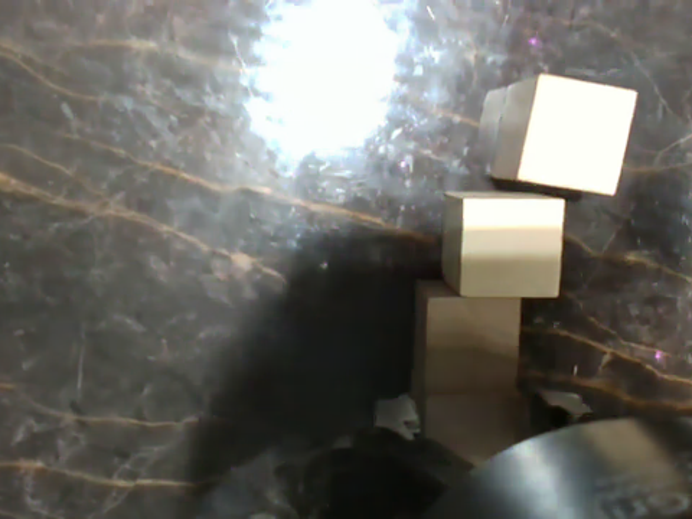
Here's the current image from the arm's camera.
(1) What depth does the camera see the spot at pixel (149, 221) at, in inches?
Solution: The depth is 9 inches.
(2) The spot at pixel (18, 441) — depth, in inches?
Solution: Approximately 9 inches.
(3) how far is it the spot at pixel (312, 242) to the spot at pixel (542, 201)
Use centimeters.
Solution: Just about 8 centimeters.
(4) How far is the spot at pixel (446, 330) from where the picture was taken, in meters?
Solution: Roughly 0.20 meters from the viewpoint.
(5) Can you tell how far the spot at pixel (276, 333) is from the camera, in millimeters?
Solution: The depth is 224 millimeters.
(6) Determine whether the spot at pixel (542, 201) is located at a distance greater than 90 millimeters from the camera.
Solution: Yes.
